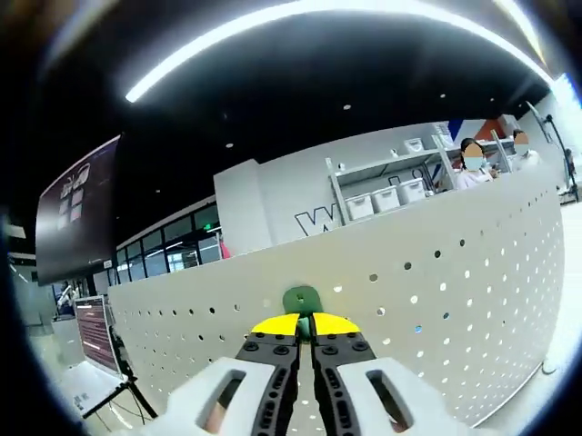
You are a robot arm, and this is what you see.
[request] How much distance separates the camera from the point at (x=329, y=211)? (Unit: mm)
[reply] Roughly 2656 mm
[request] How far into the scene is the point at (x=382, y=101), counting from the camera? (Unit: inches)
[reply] Roughly 81.1 in
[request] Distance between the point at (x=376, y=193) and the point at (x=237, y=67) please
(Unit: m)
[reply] Roughly 1.950 m
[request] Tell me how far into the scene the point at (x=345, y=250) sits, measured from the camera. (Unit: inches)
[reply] Roughly 4.6 in
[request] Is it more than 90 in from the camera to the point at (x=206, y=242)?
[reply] Yes
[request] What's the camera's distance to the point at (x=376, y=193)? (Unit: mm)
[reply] Roughly 2018 mm
